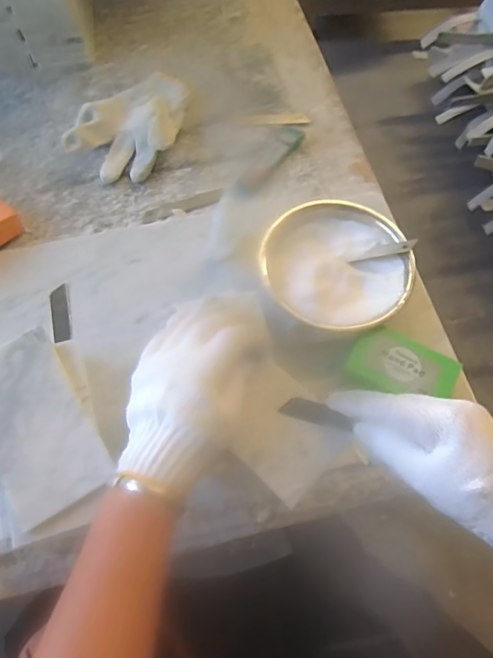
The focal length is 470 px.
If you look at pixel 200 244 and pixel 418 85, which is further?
pixel 418 85

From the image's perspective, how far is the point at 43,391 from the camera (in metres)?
0.393

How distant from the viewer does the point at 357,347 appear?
438mm

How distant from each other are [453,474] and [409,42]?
194.4 cm

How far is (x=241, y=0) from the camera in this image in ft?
2.375

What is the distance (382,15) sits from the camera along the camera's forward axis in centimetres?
171.5

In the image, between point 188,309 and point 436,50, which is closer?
point 188,309

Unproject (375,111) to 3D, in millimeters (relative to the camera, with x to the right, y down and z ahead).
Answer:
(439, -741, 1613)

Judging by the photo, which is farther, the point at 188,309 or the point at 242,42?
the point at 242,42

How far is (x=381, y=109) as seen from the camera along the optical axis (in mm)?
1615

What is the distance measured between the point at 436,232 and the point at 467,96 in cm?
43.7

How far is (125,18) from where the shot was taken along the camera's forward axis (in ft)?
2.257

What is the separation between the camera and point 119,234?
529 mm

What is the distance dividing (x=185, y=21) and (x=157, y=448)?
65.4 centimetres

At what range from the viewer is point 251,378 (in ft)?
1.254

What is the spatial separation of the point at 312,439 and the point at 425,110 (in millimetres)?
1580

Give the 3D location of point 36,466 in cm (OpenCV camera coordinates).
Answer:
(-16.3, 10.6, 36.6)

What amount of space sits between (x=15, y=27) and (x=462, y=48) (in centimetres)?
146.5

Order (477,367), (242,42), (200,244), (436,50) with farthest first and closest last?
1. (436,50)
2. (477,367)
3. (242,42)
4. (200,244)

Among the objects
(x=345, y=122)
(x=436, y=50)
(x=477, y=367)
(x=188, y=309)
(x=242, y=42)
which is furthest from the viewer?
(x=436, y=50)

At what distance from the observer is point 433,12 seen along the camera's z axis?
5.573 ft

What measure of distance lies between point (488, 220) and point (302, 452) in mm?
1366

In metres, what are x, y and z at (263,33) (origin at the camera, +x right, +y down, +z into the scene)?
(0.026, -0.436, 0.696)
